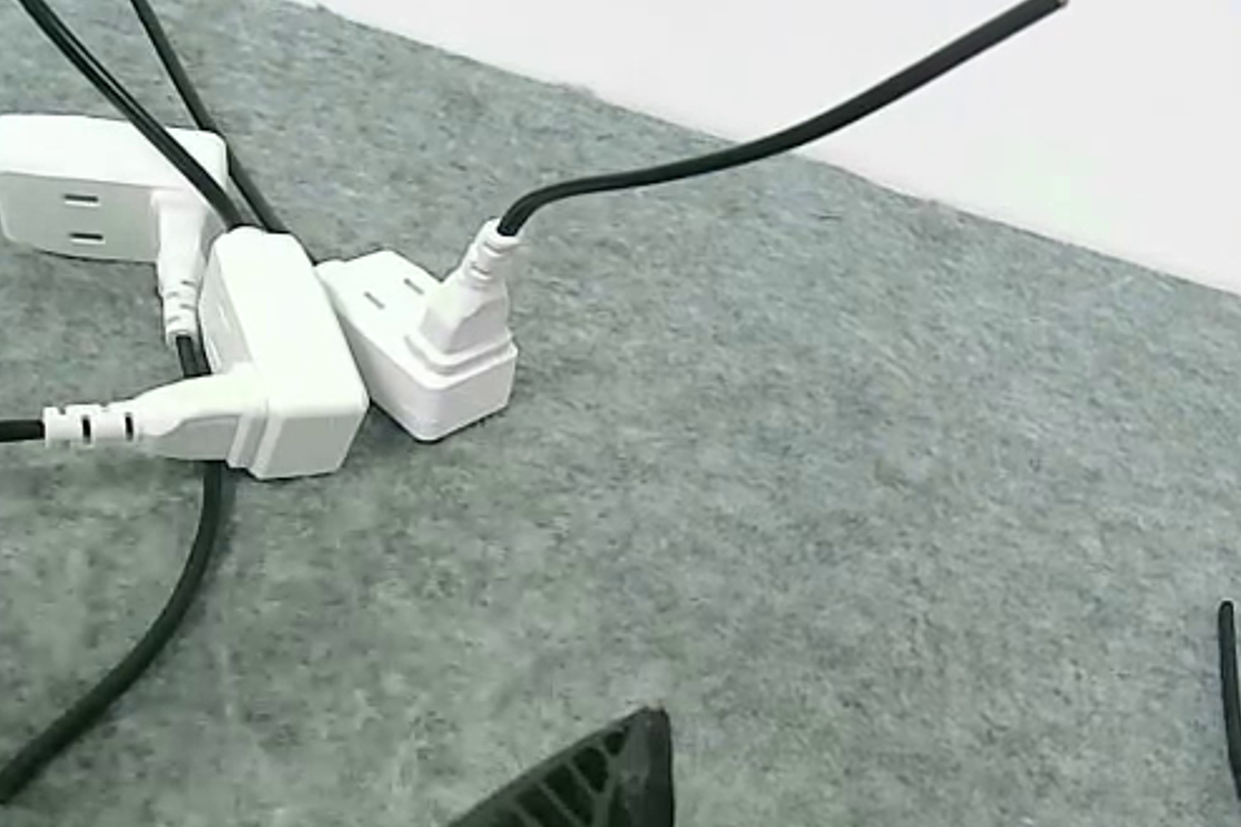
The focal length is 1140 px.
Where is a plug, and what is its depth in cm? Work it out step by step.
Pixel: (76, 184)
Edges: (61, 252), (80, 117)
Size in the image = sqrt((80 - 61)**2 + (252 - 117)**2) = 136 px
Actual size ~ 3.1 cm
Distance from the camera = focal length * actual size / size in the image = 1140 * 3.1 / 136 = 26.0 cm
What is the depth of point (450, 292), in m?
0.241
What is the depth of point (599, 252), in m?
0.324
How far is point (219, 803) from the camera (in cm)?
20.0
